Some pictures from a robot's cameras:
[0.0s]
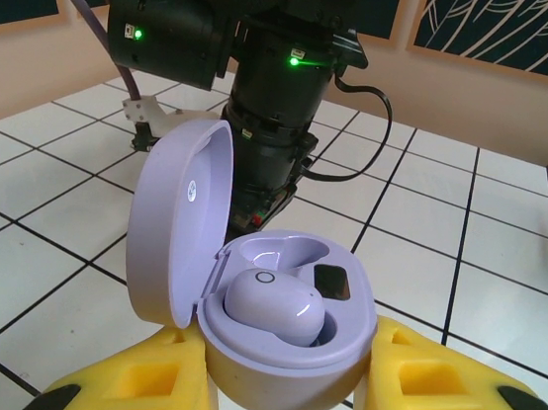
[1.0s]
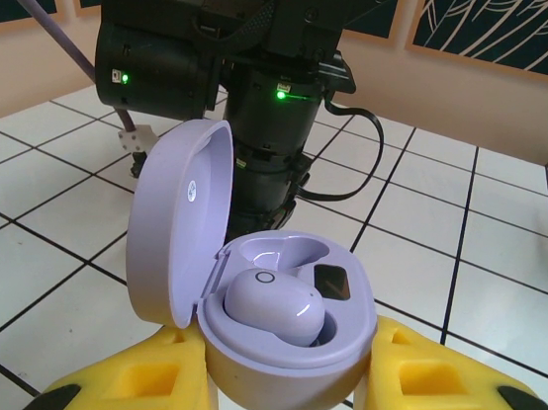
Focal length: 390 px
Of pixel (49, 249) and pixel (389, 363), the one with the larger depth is pixel (49, 249).
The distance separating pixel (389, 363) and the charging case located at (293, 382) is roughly 2 cm.
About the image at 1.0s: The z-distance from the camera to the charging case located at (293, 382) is 7 cm.
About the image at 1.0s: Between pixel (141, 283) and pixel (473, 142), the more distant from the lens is pixel (473, 142).
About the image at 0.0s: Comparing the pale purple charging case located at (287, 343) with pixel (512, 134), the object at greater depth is pixel (512, 134).
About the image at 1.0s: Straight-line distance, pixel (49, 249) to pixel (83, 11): 43 cm.
